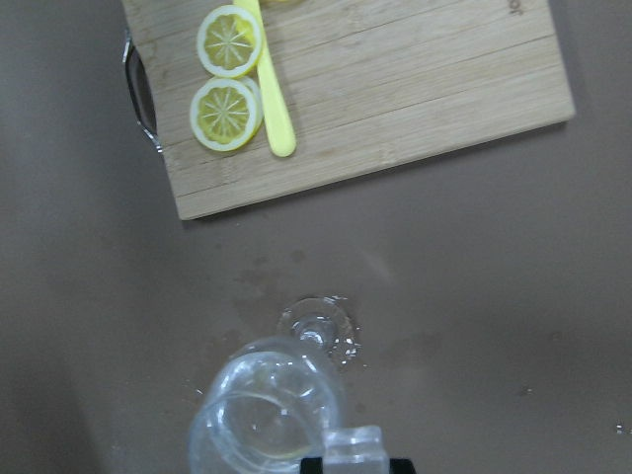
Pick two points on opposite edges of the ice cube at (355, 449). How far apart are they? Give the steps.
Actual size ≈ 2.0 cm
Edge pixels: (325, 449), (384, 449)
Size in the image = 384 - 325 = 59 px
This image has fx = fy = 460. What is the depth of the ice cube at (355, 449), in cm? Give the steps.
Distance = focal length · actual size / size in the image = 460 · 2.0 / 59 = 15.6 cm
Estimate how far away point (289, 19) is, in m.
0.375
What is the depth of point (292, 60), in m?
0.377
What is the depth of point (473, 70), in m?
0.354
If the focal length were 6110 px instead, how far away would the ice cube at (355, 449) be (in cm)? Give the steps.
Distance = focal length · actual size / size in the image = 6110 · 2.0 / 59 = 207.1 cm
